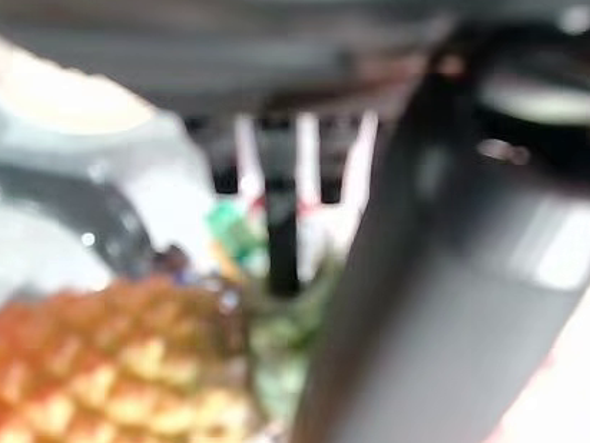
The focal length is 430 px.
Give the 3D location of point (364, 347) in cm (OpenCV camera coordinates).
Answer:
(1.2, 2.2, 7.4)

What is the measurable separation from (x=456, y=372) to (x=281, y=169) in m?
0.097

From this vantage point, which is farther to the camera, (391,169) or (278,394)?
(278,394)

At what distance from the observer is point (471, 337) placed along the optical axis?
0.205ft

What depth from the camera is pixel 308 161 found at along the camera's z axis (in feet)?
0.549

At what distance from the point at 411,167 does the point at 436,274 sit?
0.049 ft

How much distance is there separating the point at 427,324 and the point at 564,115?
33 mm

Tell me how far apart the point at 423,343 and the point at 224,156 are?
0.321ft

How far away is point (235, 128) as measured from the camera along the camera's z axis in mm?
129

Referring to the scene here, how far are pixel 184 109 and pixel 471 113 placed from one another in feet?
0.164

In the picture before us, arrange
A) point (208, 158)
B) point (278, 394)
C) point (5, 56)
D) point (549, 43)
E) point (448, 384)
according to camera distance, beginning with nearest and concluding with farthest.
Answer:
1. point (549, 43)
2. point (448, 384)
3. point (208, 158)
4. point (278, 394)
5. point (5, 56)

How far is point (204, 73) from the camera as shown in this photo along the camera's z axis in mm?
66

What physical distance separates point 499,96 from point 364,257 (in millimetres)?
31

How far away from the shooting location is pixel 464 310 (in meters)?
0.060

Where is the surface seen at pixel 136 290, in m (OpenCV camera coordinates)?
(-0.070, 0.031, 0.193)

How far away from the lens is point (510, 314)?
0.059 metres

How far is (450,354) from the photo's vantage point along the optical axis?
6.5 centimetres

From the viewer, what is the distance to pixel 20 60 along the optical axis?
0.372 metres

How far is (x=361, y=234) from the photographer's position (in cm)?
7.2

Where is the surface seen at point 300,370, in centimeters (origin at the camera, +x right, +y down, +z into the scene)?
(0.2, 6.1, 17.4)

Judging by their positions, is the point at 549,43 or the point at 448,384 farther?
the point at 448,384

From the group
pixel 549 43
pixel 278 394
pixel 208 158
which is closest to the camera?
pixel 549 43
